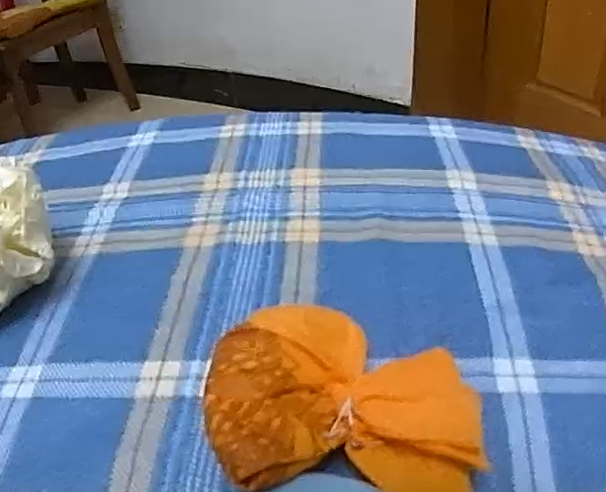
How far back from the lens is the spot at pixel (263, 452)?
9.7 cm
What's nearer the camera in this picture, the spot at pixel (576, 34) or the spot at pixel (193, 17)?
the spot at pixel (576, 34)
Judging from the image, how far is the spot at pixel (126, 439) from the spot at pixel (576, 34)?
140.5 cm
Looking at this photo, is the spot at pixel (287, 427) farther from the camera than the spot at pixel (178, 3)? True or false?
false
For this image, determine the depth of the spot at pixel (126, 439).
12.8 cm
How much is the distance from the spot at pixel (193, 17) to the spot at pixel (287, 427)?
164.2 cm
